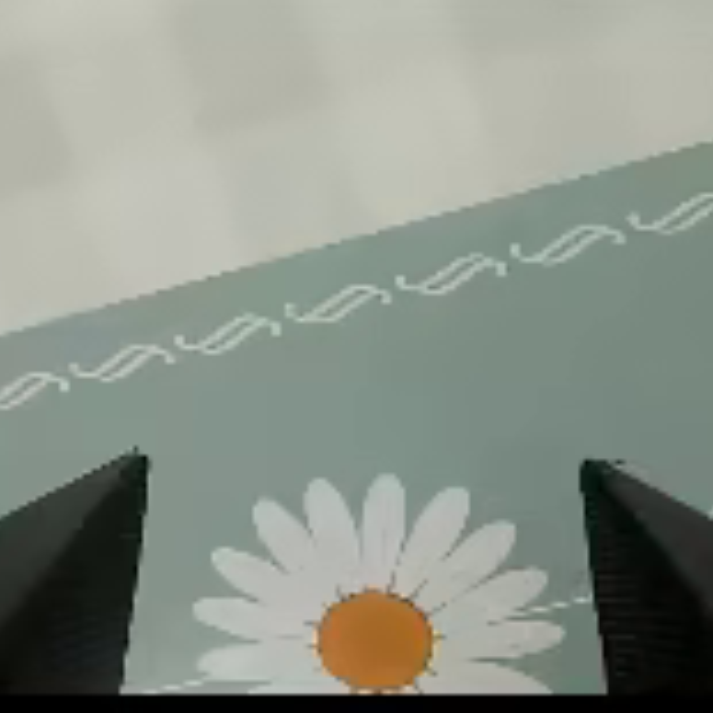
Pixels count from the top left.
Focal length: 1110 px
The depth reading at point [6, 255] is 33.5 cm.
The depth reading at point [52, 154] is 32.4 cm.
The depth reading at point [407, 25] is 30.6 cm.
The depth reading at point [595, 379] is 33.3 cm.
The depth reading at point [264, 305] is 33.4 cm.
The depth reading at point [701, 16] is 29.9 cm.
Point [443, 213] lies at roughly 32.1 cm from the camera.
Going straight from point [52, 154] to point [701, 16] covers 18.9 cm.
